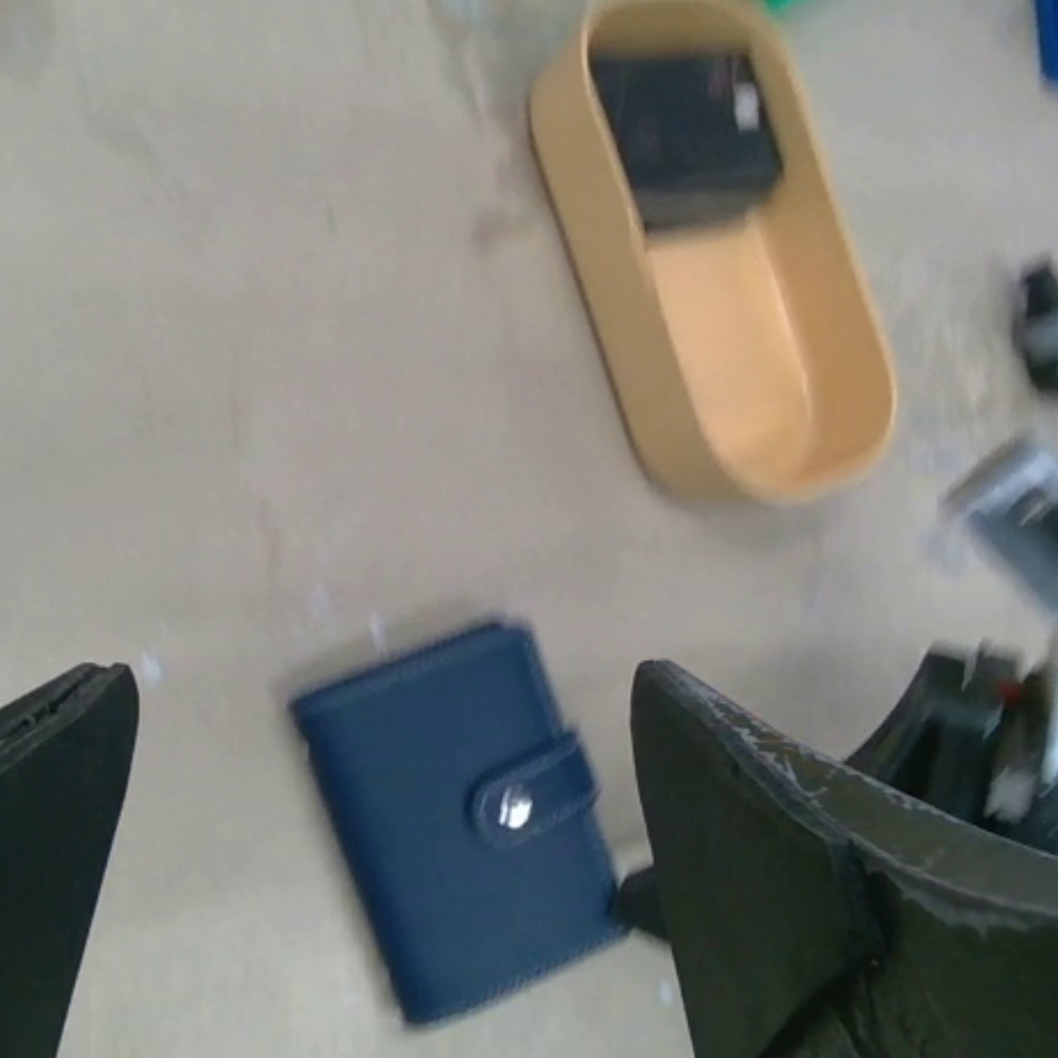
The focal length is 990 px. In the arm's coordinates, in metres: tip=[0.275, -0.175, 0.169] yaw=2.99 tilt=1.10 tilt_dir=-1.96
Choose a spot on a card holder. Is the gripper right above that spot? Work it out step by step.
Card holder: pixel (465, 842)
Where the gripper would land: (181, 706)
Gap right in the picture ~ 0.080 m
Gap up in the picture ~ -0.038 m
Picture right, in the arm's axes = (cos(yaw), sin(yaw)) = (cos(2.99), sin(2.99)) = (-0.989, 0.151)
Picture up, in the arm's axes = (-sin(yaw), cos(yaw)) = (-0.151, -0.989)
Move = gap right * picture right + gap up * picture up = 0.080 * (-0.989, 0.151) + (-0.038) * (-0.151, -0.989) = (-0.073, 0.050) m
Goal = tip + move = (0.275, -0.175) + (-0.073, 0.050) = (0.202, -0.125) m
Length of the move = sqrt((-0.073)**2 + 0.050**2) = 0.088 m
Lined up (within 0.02 m)? 0.088 >= 0.02, so no
